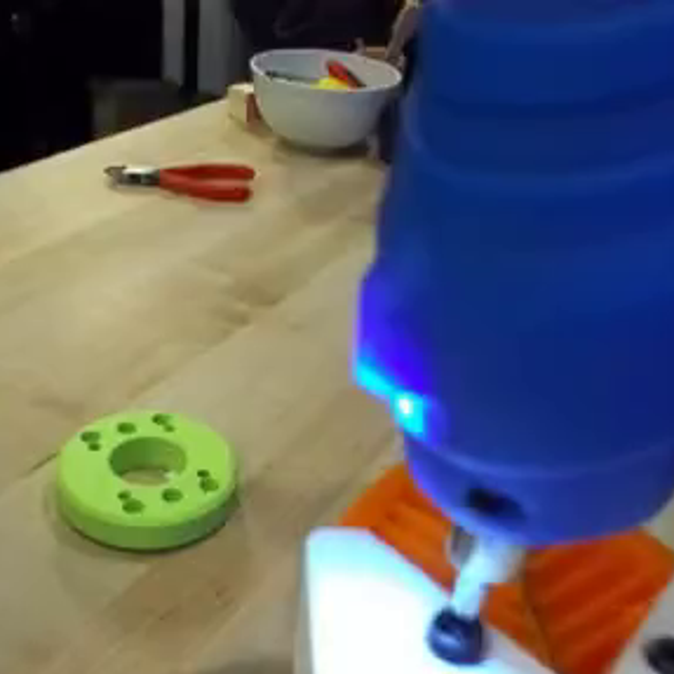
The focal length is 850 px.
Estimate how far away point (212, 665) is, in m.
0.346
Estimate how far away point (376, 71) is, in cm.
87.5
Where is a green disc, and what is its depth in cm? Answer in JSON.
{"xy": [144, 461], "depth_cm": 43.3}
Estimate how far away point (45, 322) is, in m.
0.553
